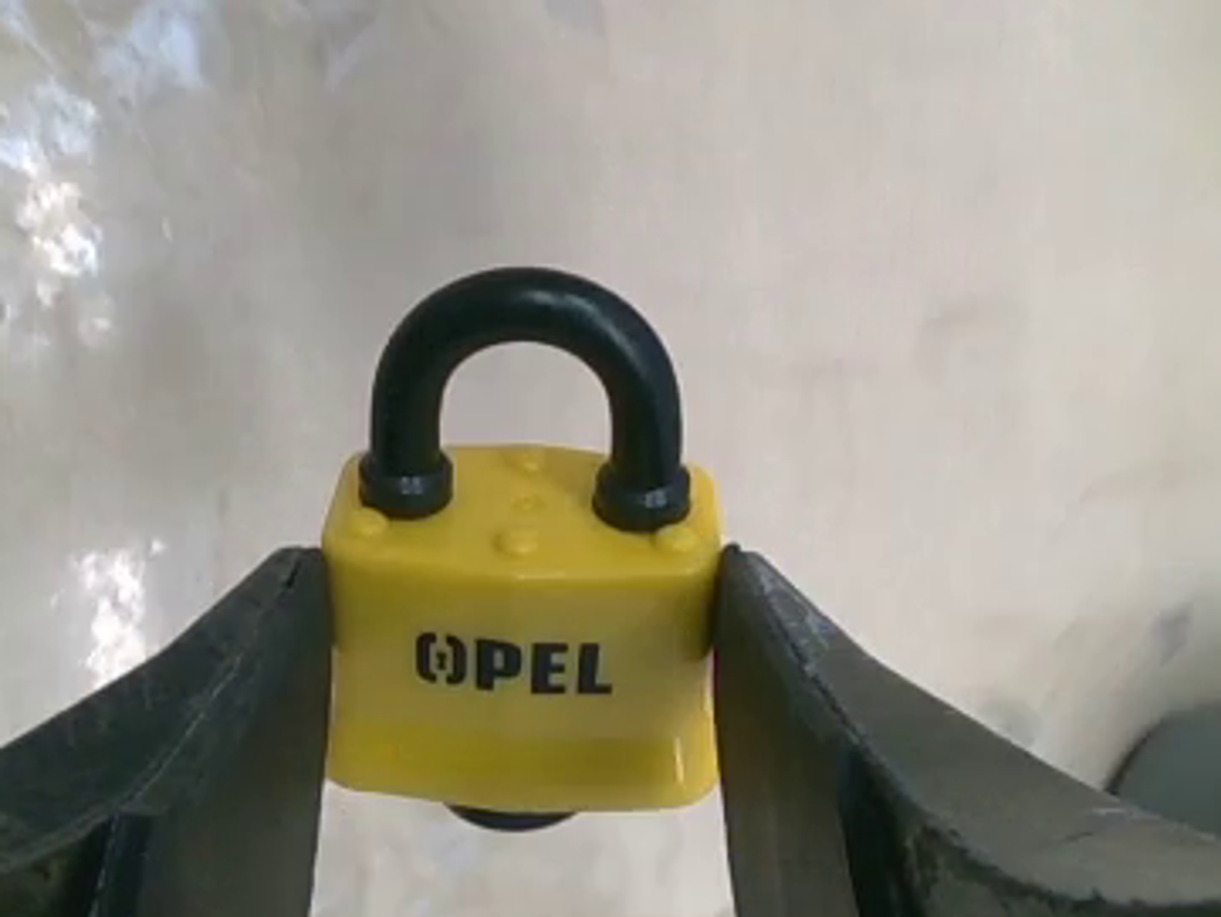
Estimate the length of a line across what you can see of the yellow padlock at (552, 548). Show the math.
Physical span ≈ 4.2 cm
Edges: (326, 548), (718, 548)
Span in the image = 718 − 326 = 392 px
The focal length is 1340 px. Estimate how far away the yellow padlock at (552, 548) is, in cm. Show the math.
Depth = focal length × physical span / span in the image = 1340 × 4.2 / 392 = 14.4 cm
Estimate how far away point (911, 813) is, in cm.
7.6
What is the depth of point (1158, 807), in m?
0.378
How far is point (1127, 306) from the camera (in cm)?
39.0
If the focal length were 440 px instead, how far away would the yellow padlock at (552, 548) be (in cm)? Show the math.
Depth = focal length × physical span / span in the image = 440 × 4.2 / 392 = 4.7 cm
